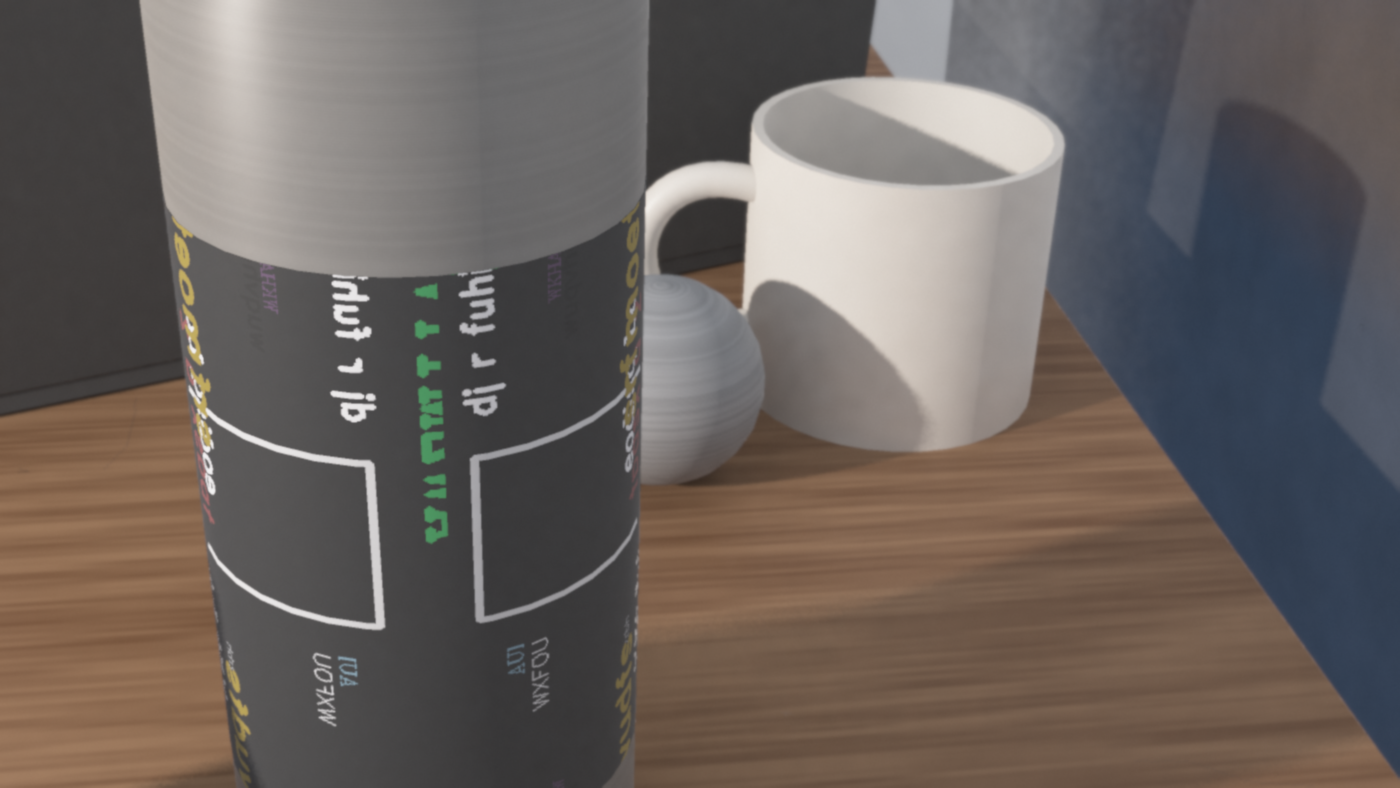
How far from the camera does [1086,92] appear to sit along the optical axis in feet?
2.629

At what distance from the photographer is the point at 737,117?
57.9cm

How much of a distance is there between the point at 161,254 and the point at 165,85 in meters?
0.259

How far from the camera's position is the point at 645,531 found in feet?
1.541

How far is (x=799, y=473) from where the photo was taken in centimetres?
49.7

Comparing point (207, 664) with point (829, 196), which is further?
point (829, 196)

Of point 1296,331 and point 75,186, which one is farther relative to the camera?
point 1296,331

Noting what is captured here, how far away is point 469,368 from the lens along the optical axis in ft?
0.867

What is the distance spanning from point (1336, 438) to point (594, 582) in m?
0.371

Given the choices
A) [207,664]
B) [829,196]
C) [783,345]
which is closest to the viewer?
[207,664]

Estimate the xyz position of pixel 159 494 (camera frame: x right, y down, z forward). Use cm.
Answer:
(-14.4, 2.7, 47.7)

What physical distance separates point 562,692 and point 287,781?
5.0cm

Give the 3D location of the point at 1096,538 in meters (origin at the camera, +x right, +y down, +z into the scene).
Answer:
(0.105, 0.038, 0.474)

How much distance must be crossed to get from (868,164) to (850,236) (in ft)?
0.271

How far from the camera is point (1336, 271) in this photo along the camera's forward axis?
1.925ft

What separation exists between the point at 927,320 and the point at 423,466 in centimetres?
24.4

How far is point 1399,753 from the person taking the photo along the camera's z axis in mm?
561

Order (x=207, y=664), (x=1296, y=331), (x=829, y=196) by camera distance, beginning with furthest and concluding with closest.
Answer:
(x=1296, y=331) → (x=829, y=196) → (x=207, y=664)

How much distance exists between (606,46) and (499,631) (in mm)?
96

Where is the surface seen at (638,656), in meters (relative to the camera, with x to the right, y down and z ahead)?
(-0.015, 0.062, 0.423)

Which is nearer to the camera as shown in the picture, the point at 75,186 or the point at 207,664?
the point at 207,664

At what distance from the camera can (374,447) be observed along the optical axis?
10.55 inches

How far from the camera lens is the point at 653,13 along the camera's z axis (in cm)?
54.1
